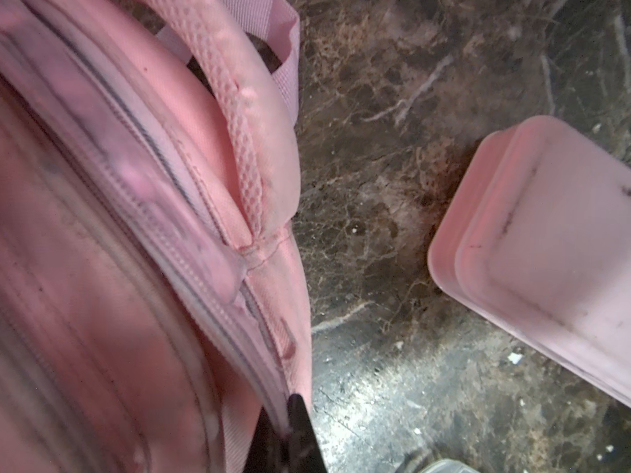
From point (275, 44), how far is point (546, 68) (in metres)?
0.15

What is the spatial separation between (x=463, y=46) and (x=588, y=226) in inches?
4.16

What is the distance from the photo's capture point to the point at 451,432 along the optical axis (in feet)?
0.56

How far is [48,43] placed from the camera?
0.07 m

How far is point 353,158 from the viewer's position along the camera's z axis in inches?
6.37

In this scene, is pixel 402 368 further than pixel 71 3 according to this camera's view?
Yes

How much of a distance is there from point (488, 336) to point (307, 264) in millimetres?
109

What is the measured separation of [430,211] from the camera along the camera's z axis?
171mm

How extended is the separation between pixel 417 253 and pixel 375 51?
0.10 meters

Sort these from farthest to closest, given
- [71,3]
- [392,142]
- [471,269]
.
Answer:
[392,142] → [471,269] → [71,3]

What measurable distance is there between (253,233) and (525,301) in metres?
0.13

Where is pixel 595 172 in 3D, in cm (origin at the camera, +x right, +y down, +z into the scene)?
(12.8, -2.7, 15.4)

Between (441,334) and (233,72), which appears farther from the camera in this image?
(441,334)

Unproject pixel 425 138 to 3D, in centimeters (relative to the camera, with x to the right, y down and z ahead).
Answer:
(5.8, -4.9, 17.0)

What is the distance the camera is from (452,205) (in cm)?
16.4

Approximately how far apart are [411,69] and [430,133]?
3.3 cm

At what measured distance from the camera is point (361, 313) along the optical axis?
0.531ft

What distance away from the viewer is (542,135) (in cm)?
14.9

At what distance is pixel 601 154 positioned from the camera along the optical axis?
15.5 centimetres

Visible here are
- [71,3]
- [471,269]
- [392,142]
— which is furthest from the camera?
[392,142]

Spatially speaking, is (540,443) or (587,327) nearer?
(587,327)

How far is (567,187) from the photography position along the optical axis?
15.1 cm

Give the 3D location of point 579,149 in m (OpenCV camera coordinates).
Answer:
(0.119, -0.037, 0.152)
